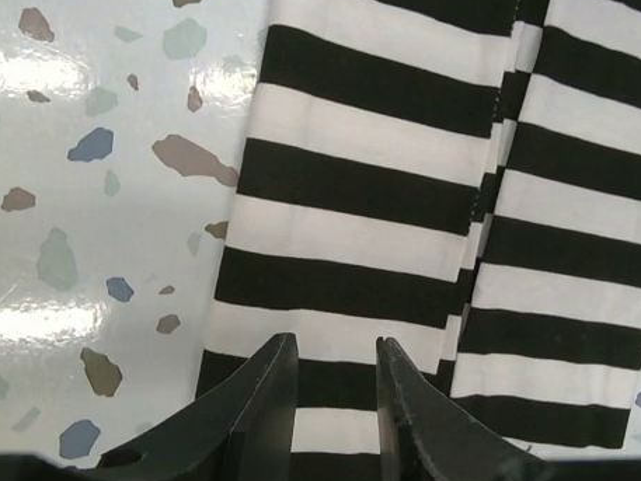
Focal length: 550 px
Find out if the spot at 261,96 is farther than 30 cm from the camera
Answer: No.
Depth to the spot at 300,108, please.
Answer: 20.1 cm.
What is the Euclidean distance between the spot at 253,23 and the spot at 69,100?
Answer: 6.6 cm.
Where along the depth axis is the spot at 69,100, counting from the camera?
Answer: 18.5 cm.
